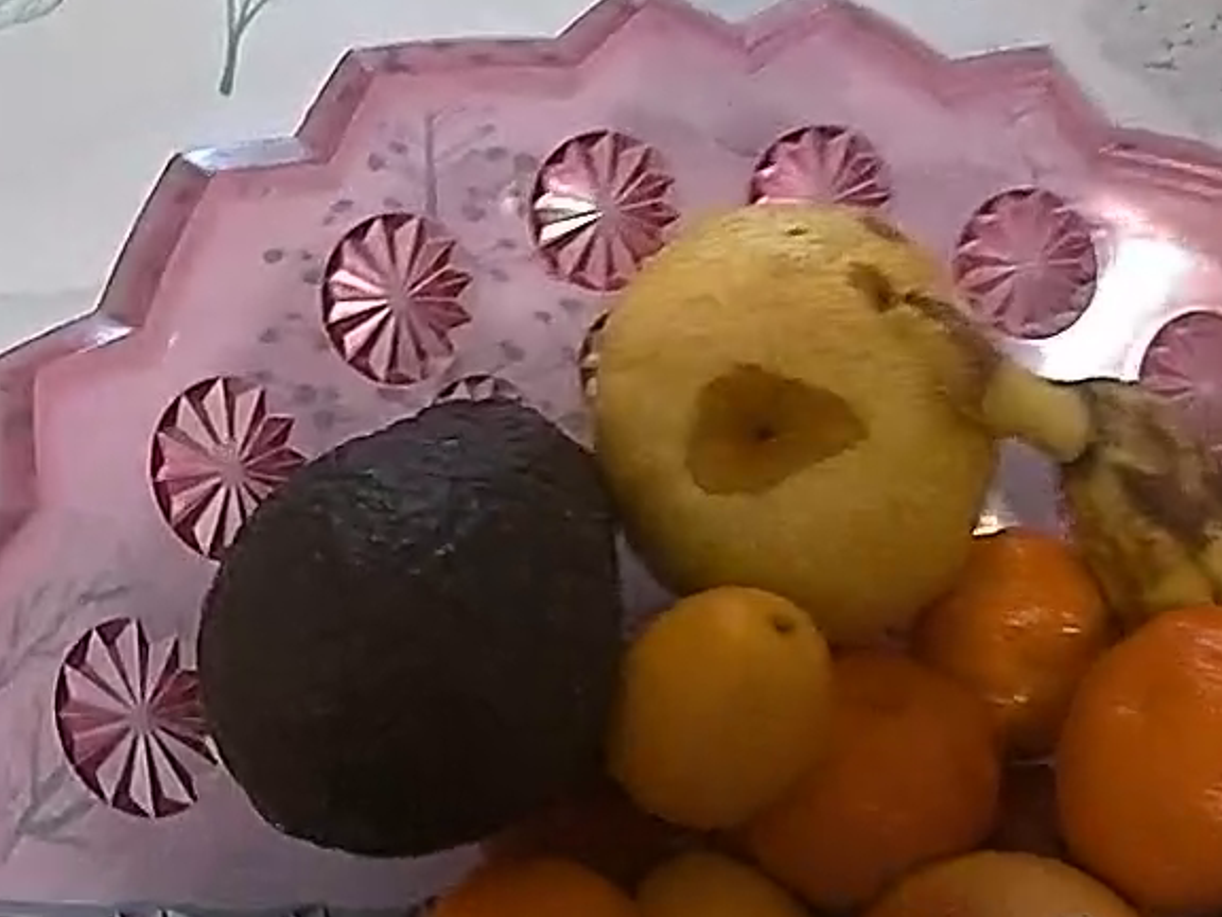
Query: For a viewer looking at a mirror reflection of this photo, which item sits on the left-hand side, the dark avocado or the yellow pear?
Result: the yellow pear
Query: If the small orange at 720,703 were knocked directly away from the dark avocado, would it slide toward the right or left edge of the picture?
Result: right
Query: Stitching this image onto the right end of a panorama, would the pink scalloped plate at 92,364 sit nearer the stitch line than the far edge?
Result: yes
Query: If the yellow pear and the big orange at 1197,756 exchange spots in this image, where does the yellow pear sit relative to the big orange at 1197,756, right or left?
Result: right
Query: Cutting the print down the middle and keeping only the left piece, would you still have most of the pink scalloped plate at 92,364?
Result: yes
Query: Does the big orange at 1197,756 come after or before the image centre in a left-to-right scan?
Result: after
